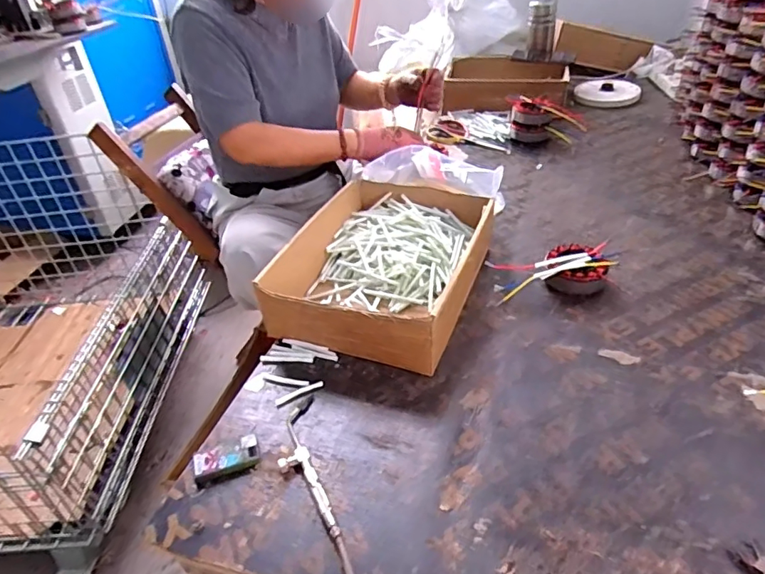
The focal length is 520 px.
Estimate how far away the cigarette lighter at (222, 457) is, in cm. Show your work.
Edge pixels: (193, 472), (259, 448)
Physical size ≈ 7.4 cm
Size in pixels = sqrt((259 - 193)^2 + (472 - 448)^2) = 70 px
Distance from the camera = focal length * physical size / size in pixels = 520 * 7.4 / 70 = 55.0 cm
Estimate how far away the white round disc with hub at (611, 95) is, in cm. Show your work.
Edge pixels: (573, 93), (641, 93)
Physical size ≈ 17.8 cm
Size in pixels = 641 - 573 = 68 px
Distance from the camera = focal length * physical size / size in pixels = 520 * 17.8 / 68 = 136.1 cm
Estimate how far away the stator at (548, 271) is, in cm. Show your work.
Edge pixels: (493, 268), (607, 240)
Physical size ≈ 17.3 cm
Size in pixels = sqrt((607 - 493)^2 + (268 - 240)^2) = 117 px
Distance from the camera = focal length * physical size / size in pixels = 520 * 17.3 / 117 = 76.9 cm
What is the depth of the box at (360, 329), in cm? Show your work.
Edge pixels: (263, 269), (459, 318)
Physical size ≈ 29.4 cm
Size in pixels = sqrt((459 - 263)^2 + (318 - 269)^2) = 202 px
Distance from the camera = focal length * physical size / size in pixels = 520 * 29.4 / 202 = 75.7 cm
